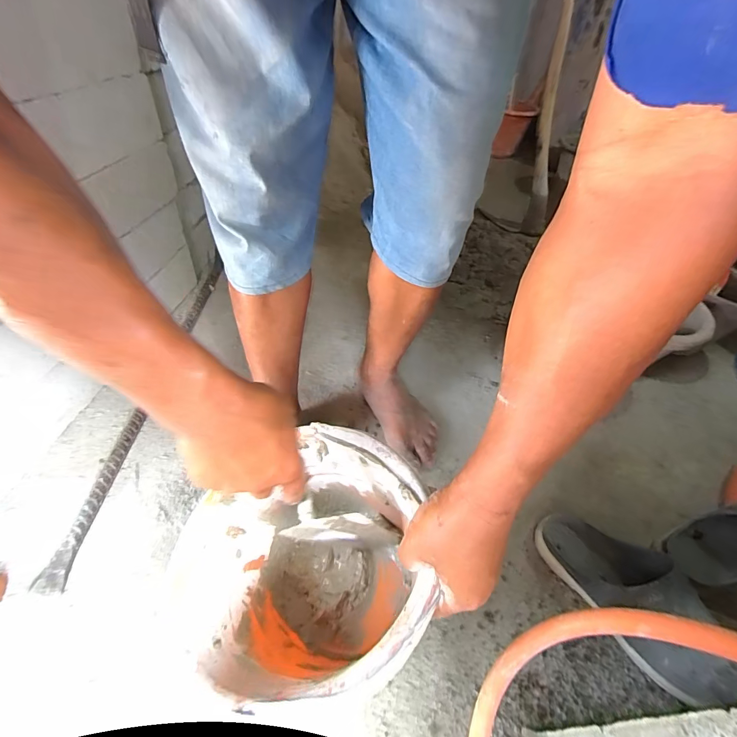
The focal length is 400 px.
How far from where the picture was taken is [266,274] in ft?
1.534

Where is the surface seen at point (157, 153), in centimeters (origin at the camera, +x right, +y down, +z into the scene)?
(-38.1, -38.8, 71.5)

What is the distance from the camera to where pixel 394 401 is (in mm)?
655

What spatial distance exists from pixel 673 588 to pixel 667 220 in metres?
0.496

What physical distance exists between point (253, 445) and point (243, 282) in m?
0.254

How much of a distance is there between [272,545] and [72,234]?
0.399 metres

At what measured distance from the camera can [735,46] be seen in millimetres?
137

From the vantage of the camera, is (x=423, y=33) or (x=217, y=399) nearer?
(x=217, y=399)

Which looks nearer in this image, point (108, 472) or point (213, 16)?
point (213, 16)

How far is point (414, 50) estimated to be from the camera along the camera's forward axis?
1.084 feet

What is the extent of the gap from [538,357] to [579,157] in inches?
4.19

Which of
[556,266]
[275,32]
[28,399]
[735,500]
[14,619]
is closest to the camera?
[556,266]

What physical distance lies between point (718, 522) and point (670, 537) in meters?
0.077

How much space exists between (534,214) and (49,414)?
4.212 ft

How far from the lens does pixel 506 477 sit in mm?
257

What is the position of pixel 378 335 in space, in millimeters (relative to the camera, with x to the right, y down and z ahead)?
(16, -49, 586)

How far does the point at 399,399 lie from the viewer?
659 millimetres

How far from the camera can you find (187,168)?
787 millimetres

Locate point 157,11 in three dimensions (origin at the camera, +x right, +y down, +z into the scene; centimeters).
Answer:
(-17.0, -28.8, 31.9)

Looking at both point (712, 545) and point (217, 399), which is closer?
point (217, 399)

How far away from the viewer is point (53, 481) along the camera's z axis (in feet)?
1.830

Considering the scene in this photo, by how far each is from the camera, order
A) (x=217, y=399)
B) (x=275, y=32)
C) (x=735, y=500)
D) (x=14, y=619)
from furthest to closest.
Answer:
1. (x=735, y=500)
2. (x=14, y=619)
3. (x=275, y=32)
4. (x=217, y=399)

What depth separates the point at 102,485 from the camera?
548 millimetres
